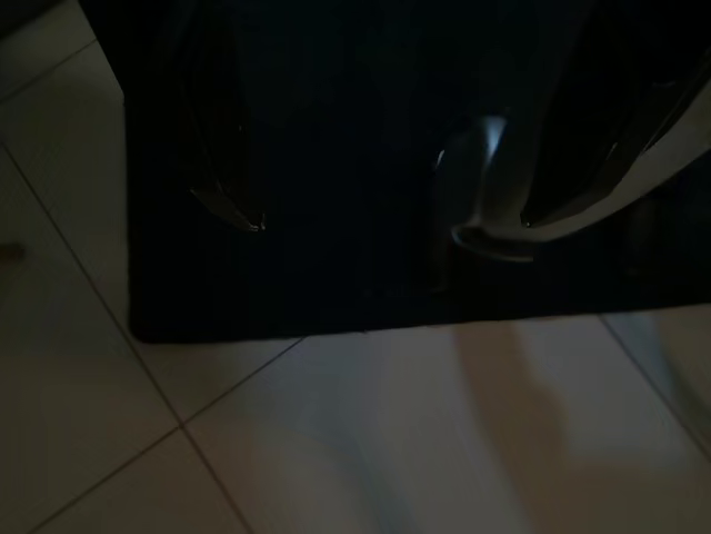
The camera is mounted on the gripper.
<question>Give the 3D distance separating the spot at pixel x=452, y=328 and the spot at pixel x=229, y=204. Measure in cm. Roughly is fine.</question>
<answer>About 58 cm.</answer>
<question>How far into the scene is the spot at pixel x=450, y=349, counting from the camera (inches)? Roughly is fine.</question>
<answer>About 25 in.</answer>
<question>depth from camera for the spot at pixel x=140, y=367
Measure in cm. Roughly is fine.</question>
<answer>About 69 cm.</answer>
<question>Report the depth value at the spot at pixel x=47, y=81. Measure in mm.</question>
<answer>About 833 mm.</answer>
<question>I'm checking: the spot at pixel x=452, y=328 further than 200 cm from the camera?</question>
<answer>Nope.</answer>
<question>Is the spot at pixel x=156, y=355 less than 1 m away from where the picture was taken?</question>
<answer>Yep.</answer>
